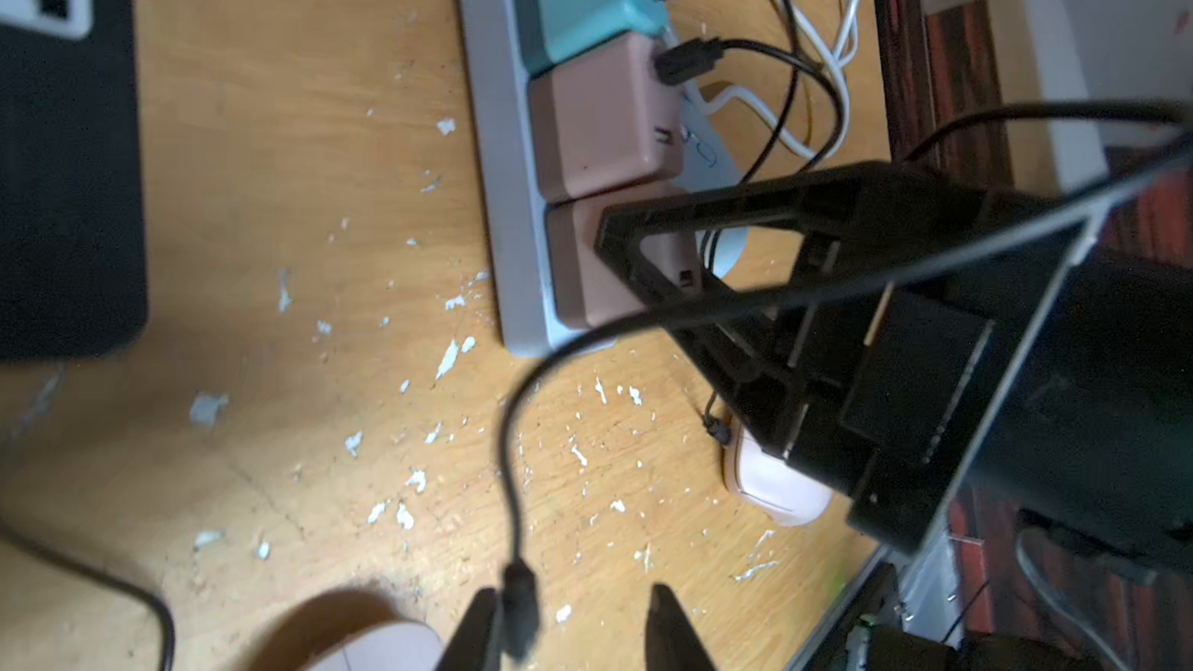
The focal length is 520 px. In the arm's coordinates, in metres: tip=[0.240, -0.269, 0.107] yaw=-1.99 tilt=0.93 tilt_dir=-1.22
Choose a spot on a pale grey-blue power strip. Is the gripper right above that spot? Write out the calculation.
Pale grey-blue power strip: at (532, 328)
Where the gripper would land: (526, 592)
Error right in the picture ≈ 0.055 m
Error up in the picture ≈ 0.058 m
Picture right, in the arm's axes = (cos(yaw), sin(yaw)) = (cos(-1.99), sin(-1.99)) = (-0.407, -0.913)
Picture up, in the arm's axes = (-sin(yaw), cos(yaw)) = (0.913, -0.407)
Move = error right × picture right + error up × picture up = 0.055 × (-0.407, -0.913) + 0.058 × (0.913, -0.407) = (0.031, -0.074) m
Goal = tip + move = (0.240, -0.269) + (0.031, -0.074) = (0.271, -0.343) m
Distance to move = √(0.031² + (-0.074)²) = 0.080 m
Lined up (within 0.02 m)? 0.080 ≥ 0.02, so no
